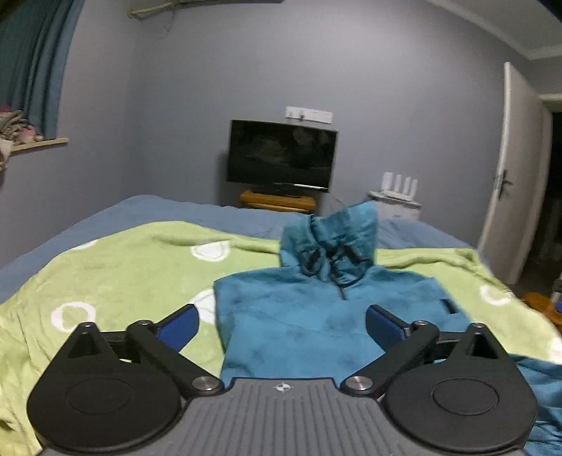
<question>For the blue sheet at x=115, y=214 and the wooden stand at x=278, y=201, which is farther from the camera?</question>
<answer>Between the blue sheet at x=115, y=214 and the wooden stand at x=278, y=201, the one lying at greater depth is the wooden stand.</answer>
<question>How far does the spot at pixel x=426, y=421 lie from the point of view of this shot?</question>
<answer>The spot at pixel x=426, y=421 lies at roughly 1.7 inches from the camera.</answer>
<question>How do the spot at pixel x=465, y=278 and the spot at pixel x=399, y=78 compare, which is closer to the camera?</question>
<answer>Of the spot at pixel x=465, y=278 and the spot at pixel x=399, y=78, the lower depth value goes to the spot at pixel x=465, y=278.</answer>
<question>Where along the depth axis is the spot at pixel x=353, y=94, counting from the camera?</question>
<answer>The scene depth at the spot at pixel x=353, y=94 is 70.4 inches.</answer>
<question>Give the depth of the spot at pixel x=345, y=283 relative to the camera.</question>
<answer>The spot at pixel x=345, y=283 has a depth from the camera of 26.5 inches.</answer>
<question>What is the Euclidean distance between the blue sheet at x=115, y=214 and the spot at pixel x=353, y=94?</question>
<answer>A straight line from the blue sheet at x=115, y=214 to the spot at pixel x=353, y=94 would be 72.9 inches long.</answer>
